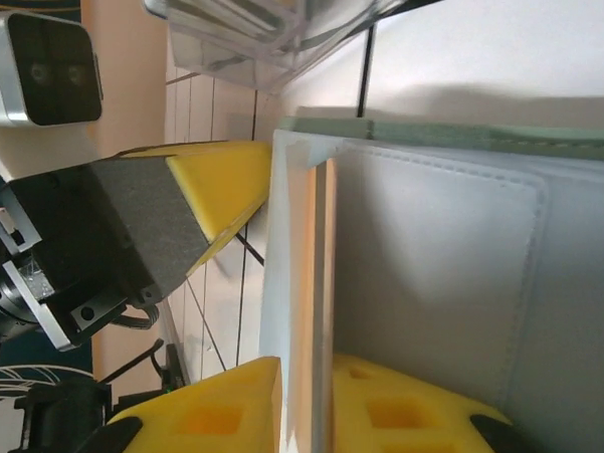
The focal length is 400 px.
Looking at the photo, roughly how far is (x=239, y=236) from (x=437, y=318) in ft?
0.529

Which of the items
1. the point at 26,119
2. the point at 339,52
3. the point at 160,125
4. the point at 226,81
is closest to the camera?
the point at 339,52

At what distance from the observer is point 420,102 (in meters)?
0.095

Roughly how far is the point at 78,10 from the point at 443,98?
62.9 centimetres

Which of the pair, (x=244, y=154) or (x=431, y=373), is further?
(x=244, y=154)

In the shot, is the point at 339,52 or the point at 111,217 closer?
the point at 339,52

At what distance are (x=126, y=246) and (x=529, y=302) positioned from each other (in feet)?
0.476

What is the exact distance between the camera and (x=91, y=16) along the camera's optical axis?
548mm

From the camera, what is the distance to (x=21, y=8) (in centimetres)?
52.0

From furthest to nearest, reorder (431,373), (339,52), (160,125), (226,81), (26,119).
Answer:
(160,125) → (226,81) → (26,119) → (339,52) → (431,373)

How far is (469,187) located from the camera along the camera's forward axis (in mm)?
81

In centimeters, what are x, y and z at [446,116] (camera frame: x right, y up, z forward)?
(3.2, 2.4, 8.7)

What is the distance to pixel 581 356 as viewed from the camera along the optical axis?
63mm

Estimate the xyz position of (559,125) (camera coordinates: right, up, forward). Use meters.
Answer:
(0.042, 0.017, 0.065)

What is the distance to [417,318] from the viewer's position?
92mm

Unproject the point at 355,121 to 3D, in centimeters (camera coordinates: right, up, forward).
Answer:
(1.6, 3.2, 11.9)

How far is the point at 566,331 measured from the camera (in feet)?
0.212

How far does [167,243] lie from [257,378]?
92 mm

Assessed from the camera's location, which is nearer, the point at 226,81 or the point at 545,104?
the point at 545,104

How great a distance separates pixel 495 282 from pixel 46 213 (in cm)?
15.5

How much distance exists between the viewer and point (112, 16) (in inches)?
21.86

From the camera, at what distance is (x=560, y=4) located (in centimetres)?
6.5

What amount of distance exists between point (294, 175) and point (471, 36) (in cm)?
6.5
